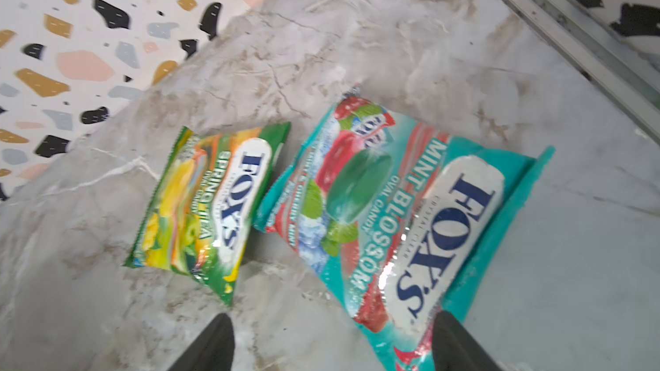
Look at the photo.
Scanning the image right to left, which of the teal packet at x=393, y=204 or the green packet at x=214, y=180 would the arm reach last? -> the green packet
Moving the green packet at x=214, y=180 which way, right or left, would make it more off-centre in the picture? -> left
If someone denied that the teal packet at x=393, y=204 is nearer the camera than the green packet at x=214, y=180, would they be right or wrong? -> wrong
